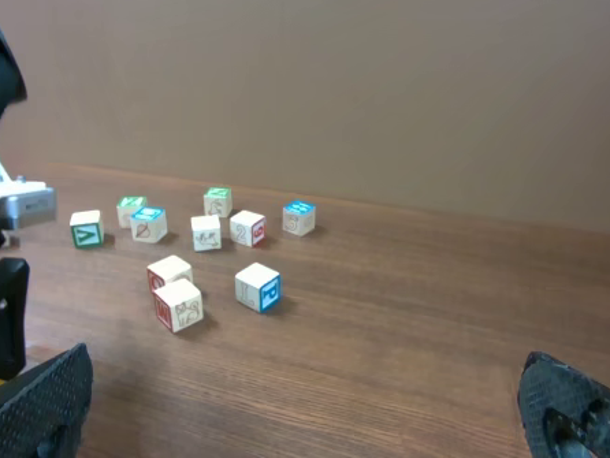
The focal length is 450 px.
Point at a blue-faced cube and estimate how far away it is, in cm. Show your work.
Location: (257, 279)
Edges: (235, 276), (279, 298)
Span in the image = sqrt((279 - 235)^2 + (298 - 276)^2) = 49 px
Actual span: about 4.5 cm
Depth = focal length * actual span / span in the image = 450 * 4.5 / 49 = 41.3 cm
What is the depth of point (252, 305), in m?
0.403
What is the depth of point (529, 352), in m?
0.367
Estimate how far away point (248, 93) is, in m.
0.618
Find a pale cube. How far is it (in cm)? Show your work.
Location: (178, 295)
Edges: (168, 283), (190, 326)
Span in the image = sqrt((190 - 168)^2 + (326 - 283)^2) = 48 px
Actual span: about 4.1 cm
Depth = focal length * actual span / span in the image = 450 * 4.1 / 48 = 38.4 cm
